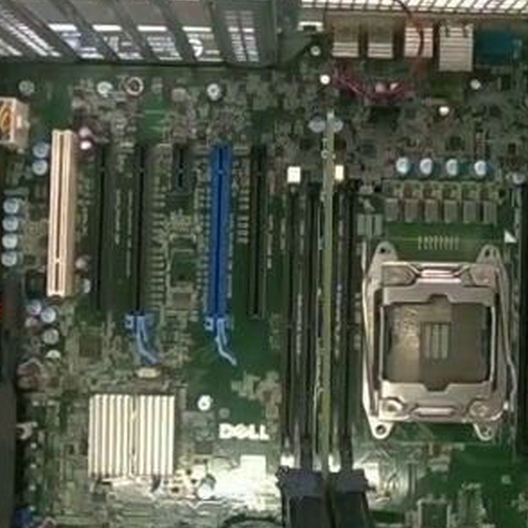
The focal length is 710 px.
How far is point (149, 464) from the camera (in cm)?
36.5
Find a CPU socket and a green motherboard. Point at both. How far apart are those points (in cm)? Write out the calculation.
CPU socket: at (439, 363), depth ≈ 37.2 cm
Green motherboard: at (239, 194), depth ≈ 37.7 cm
Offset in the image plane ≈ 13.8 cm
Depth offset = 37.7 - 37.2 = 0.5 cm
Total distance = √(offset in the image plane² + depth offset²) = √(13.8² + 0.5²) = 13.8 cm
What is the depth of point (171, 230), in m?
0.38
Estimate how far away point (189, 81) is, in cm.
37.9
